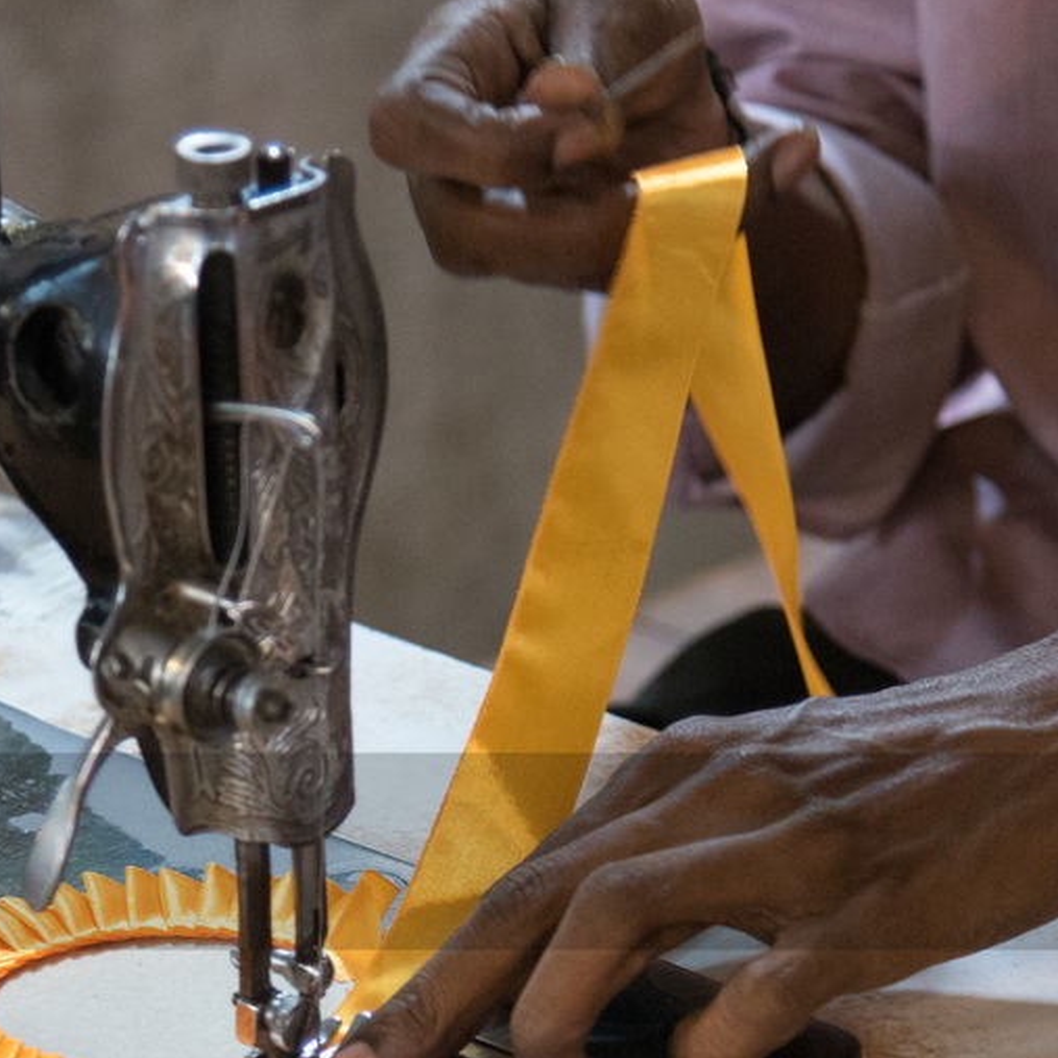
1. Say the depth of the yellow ribbon at (610,543).
Looks like 941 mm.
